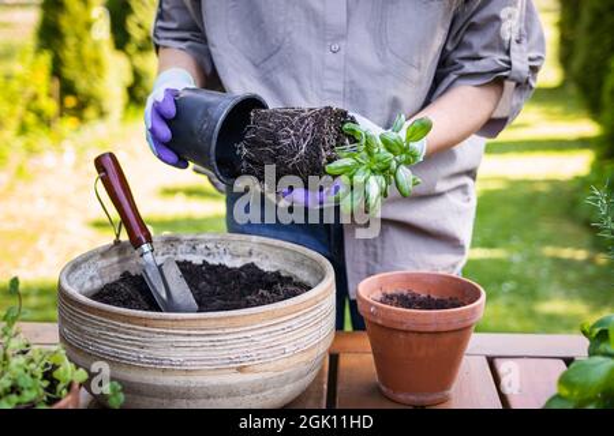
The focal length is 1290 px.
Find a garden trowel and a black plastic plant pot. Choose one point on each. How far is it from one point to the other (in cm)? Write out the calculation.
Garden trowel: at (142, 241), depth ≈ 149.2 cm
Black plastic plant pot: at (212, 128), depth ≈ 144.6 cm
Offset in the image plane ≈ 15.3 cm
Depth offset = 149.2 - 144.6 = 4.6 cm
Straight-line distance = √(offset in the image plane² + depth offset²) = √(15.3² + 4.6²) = 16.0 cm
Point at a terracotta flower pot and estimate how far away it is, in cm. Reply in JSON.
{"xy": [419, 334], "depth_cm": 143.4}
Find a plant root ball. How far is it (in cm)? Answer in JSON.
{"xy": [292, 141], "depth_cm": 142.5}
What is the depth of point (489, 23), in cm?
172.2
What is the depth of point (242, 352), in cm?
134.2
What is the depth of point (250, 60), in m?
1.802
